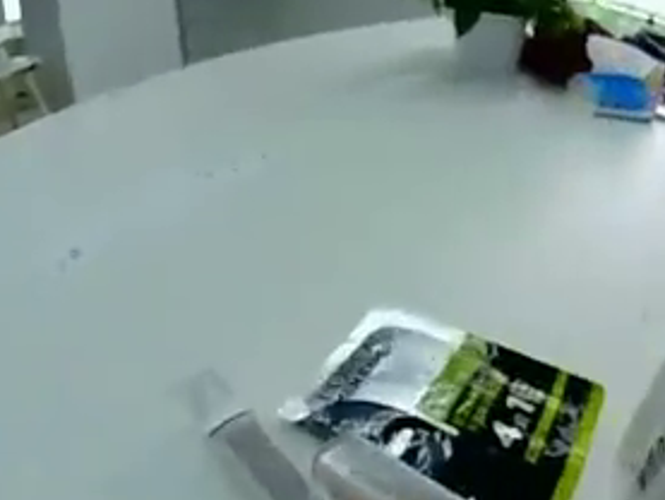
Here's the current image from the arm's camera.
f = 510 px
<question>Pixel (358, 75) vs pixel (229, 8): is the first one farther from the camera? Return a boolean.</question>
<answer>false</answer>
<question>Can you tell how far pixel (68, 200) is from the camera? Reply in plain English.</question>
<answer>The camera sees pixel (68, 200) at a depth of 51.4 centimetres.</answer>
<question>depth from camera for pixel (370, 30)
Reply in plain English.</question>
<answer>The estimated depth of pixel (370, 30) from the camera is 138.0 centimetres.</answer>
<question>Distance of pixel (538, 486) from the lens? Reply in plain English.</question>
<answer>The photo places pixel (538, 486) at a depth of 21.7 centimetres.</answer>
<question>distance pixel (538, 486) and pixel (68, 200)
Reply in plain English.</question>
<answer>The distance of pixel (538, 486) from pixel (68, 200) is about 52.7 centimetres.</answer>
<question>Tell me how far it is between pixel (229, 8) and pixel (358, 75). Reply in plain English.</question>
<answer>In the real scene, pixel (229, 8) and pixel (358, 75) are separated by 246.4 centimetres, point to point.</answer>
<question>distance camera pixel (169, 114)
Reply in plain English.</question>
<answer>The estimated depth of pixel (169, 114) from the camera is 74.4 centimetres.</answer>
